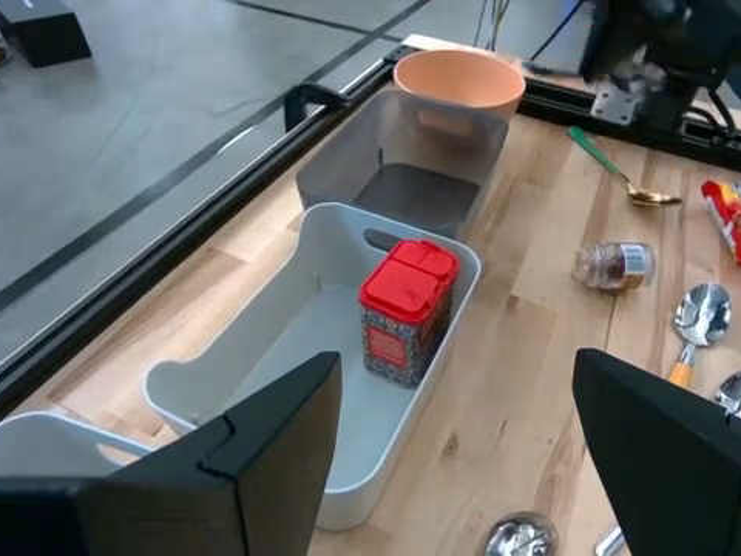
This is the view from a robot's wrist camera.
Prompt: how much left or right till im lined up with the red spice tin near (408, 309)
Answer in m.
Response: 0.015 metres left to line up with the red spice tin near (408, 309).

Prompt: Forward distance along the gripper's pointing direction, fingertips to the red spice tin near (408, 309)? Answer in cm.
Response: 18.5 centimetres forward.

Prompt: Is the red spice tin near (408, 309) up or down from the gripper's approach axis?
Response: In the gripper's own frame, pointing straight at the red spice tin near (408, 309) requires the gripper to move down.

